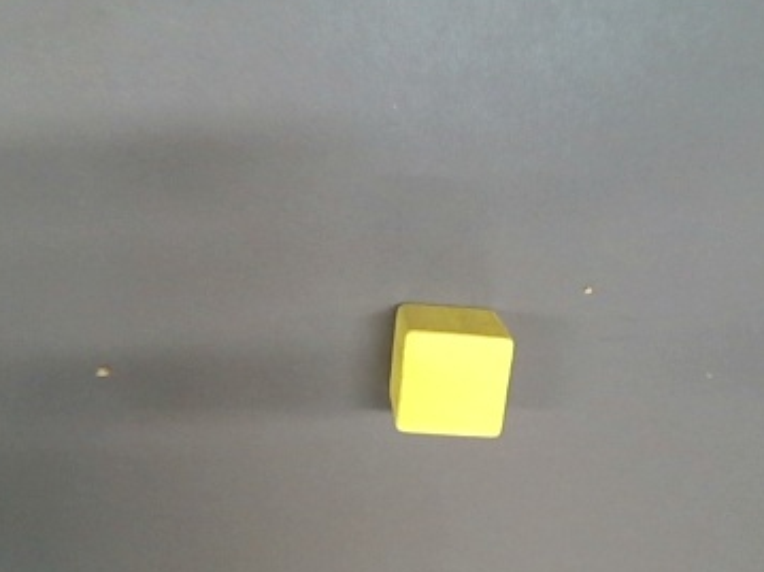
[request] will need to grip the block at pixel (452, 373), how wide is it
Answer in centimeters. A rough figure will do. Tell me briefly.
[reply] The span of the block at pixel (452, 373) from edge to edge is 6 cm.
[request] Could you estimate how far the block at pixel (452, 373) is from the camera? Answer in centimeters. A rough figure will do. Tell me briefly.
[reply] The camera is separated from the block at pixel (452, 373) by 38 cm.
